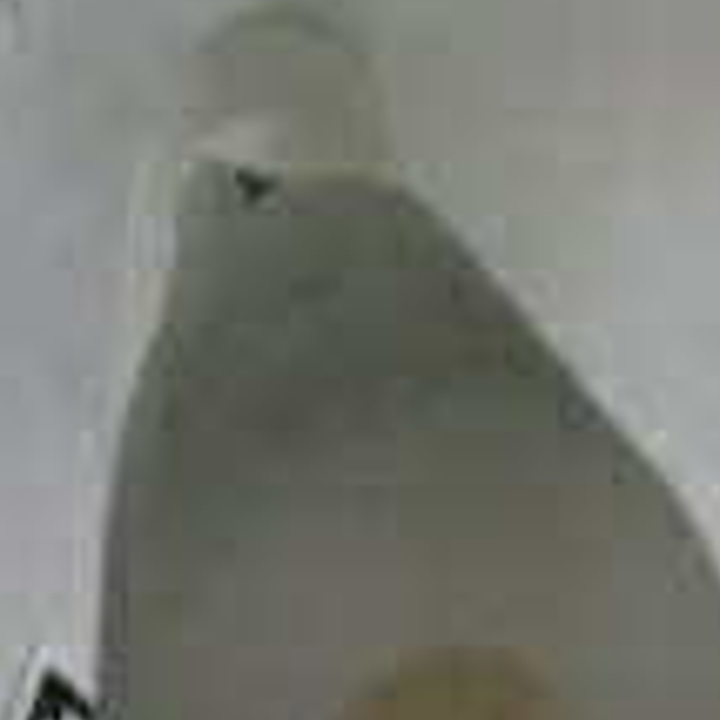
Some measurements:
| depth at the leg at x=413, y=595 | 0.06 m. |
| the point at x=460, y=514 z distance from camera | 0.06 m. |
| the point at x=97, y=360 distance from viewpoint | 0.16 m. |
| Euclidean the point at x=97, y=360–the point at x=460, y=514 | 0.11 m. |
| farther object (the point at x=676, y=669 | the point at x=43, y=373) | The point at x=43, y=373. |
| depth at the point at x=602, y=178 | 0.16 m. |
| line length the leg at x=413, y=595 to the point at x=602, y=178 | 0.11 m. |
